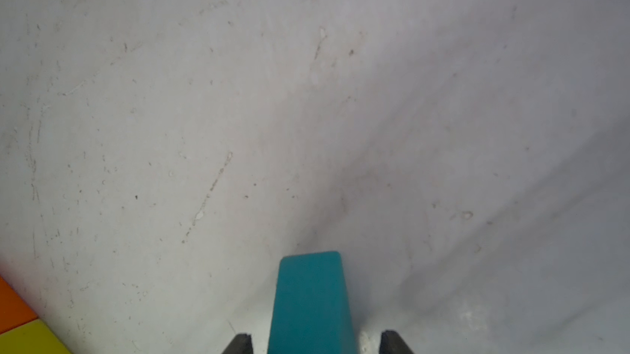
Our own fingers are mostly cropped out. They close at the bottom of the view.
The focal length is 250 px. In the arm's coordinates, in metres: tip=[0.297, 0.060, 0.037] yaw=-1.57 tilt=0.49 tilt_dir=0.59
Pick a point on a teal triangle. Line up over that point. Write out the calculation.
Teal triangle: at (310, 314)
Spot straight below the gripper: (314, 346)
Error right in the picture ≈ -0.004 m
Error up in the picture ≈ 0.008 m
Picture right, in the arm's axes = (cos(yaw), sin(yaw)) = (cos(-1.57), sin(-1.57)) = (0.001, -1.000)
Picture up, in the arm's axes = (-sin(yaw), cos(yaw)) = (1.000, 0.001)
Move = error right × picture right + error up × picture up = -0.004 × (0.001, -1.000) + 0.008 × (1.000, 0.001) = (0.008, 0.004) m
Goal = tip + move = (0.297, 0.060) + (0.008, 0.004) = (0.305, 0.064) m
Length of the move = √(0.008² + 0.004²) = 0.009 m
Already lined up (within 0.02 m)? 0.009 < 0.02, so yes
